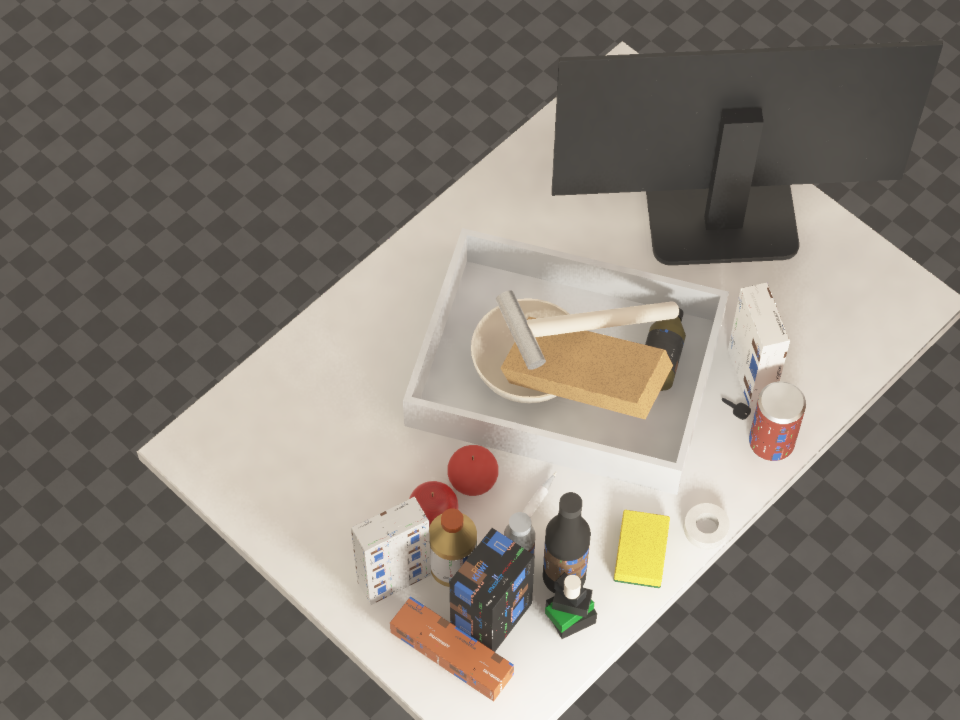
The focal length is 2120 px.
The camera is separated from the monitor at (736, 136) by 2.97 m.
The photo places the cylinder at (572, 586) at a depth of 2.76 m.
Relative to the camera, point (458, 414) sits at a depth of 2.95 m.
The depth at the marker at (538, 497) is 2.96 m.
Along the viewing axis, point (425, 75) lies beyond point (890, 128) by 1.40 m.
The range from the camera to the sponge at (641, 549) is 2.91 m.
